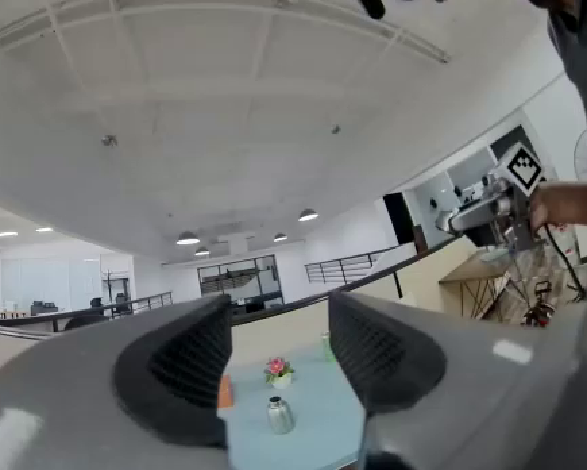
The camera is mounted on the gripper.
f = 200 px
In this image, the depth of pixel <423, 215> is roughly 16.9 feet.
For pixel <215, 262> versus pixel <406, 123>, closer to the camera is pixel <406, 123>.
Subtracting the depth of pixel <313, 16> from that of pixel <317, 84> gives 3.8 feet.
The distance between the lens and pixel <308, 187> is 18.3 feet.
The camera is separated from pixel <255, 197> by 17.4 feet.
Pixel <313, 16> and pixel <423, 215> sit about 17.5 feet from each other.
